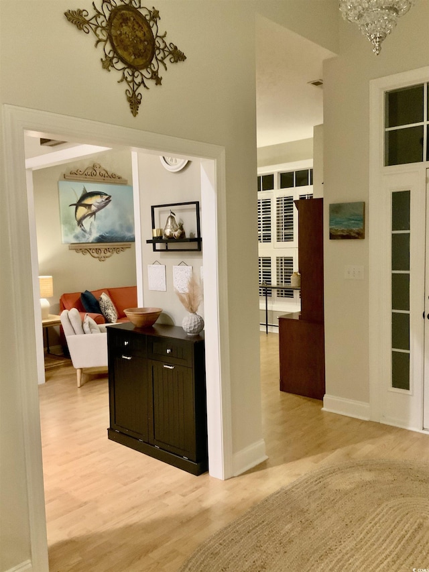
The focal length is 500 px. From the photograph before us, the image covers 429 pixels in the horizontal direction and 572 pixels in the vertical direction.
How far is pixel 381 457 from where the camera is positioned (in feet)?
11.4

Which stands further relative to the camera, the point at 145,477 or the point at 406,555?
the point at 145,477

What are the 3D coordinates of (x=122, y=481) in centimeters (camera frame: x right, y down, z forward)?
(-60, 128, 324)

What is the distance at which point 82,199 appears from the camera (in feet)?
23.6

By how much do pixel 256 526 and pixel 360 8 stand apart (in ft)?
8.43

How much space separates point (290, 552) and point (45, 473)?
1.81m

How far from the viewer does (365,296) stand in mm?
4105

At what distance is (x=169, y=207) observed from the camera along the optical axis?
3.79 m

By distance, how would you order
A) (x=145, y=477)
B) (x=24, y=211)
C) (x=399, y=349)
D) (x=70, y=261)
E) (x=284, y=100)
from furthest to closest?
1. (x=70, y=261)
2. (x=284, y=100)
3. (x=399, y=349)
4. (x=145, y=477)
5. (x=24, y=211)

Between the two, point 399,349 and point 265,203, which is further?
point 265,203

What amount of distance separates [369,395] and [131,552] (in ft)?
7.95

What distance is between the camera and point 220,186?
3.11 metres

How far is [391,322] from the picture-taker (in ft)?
13.2

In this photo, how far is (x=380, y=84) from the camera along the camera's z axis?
12.8 ft

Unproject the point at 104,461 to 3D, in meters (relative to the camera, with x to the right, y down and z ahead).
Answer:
(-0.78, 1.25, 3.55)

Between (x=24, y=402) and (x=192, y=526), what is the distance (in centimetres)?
119

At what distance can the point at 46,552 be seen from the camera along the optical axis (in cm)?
230

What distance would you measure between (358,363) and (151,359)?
1800 millimetres

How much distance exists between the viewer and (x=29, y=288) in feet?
7.23

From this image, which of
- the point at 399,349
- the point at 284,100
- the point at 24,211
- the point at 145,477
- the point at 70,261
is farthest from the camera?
the point at 70,261

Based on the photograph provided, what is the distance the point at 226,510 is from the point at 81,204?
5.38 meters

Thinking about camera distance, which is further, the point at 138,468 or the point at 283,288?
the point at 283,288

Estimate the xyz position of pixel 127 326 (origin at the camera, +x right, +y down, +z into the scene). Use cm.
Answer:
(-67, 32, 384)
